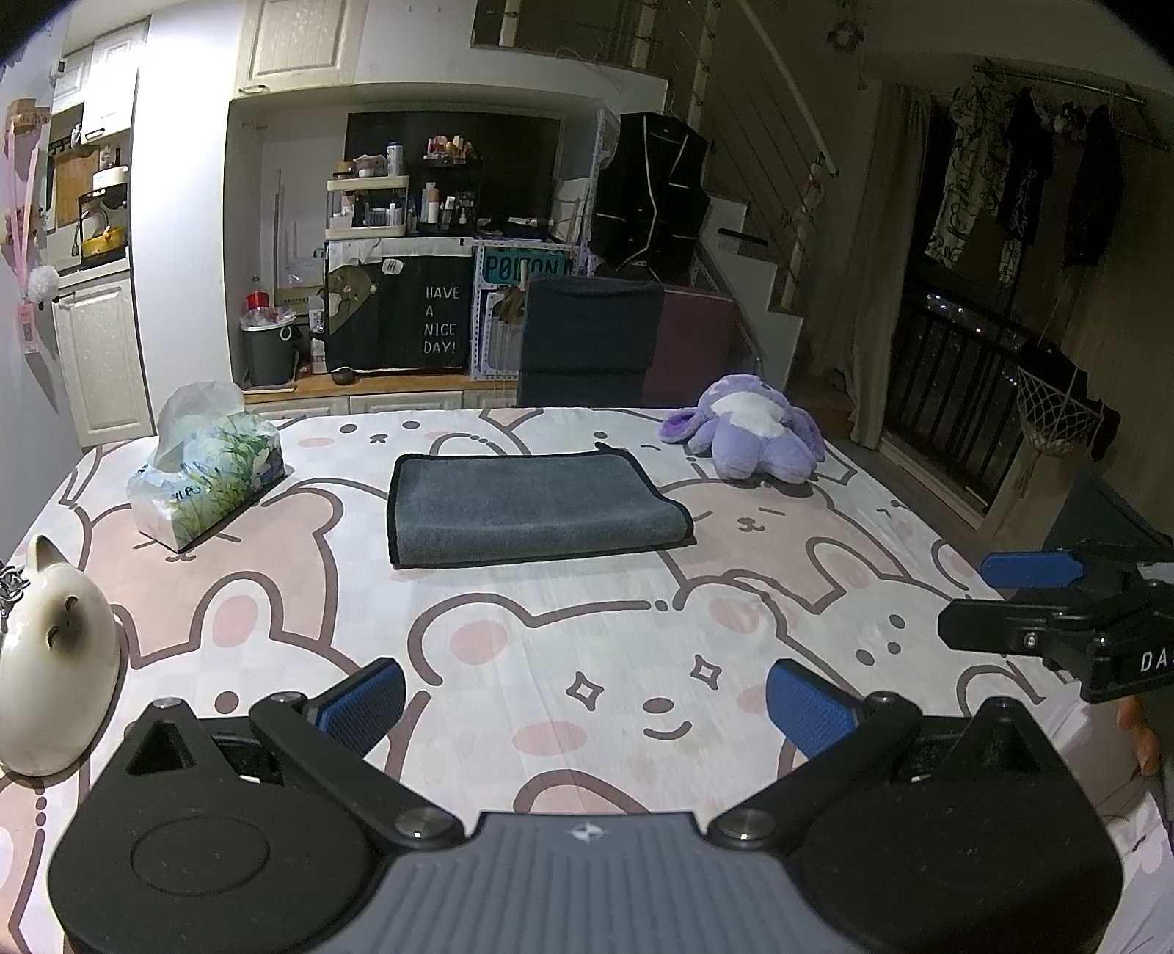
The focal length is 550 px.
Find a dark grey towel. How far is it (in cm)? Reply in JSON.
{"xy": [533, 508], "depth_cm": 56.5}
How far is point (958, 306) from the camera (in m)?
2.258
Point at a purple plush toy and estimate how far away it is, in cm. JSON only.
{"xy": [753, 437], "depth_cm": 68.0}
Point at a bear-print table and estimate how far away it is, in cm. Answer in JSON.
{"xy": [558, 646], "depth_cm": 43.0}
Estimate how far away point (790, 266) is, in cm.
227.2
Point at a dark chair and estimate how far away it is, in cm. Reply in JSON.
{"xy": [591, 342], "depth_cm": 138.8}
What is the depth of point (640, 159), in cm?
176.5
